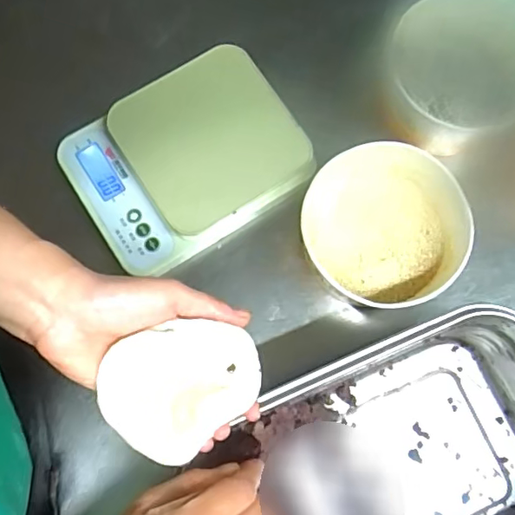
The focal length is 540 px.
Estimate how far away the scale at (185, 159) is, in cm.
47.1
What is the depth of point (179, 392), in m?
0.333
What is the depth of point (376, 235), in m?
0.412
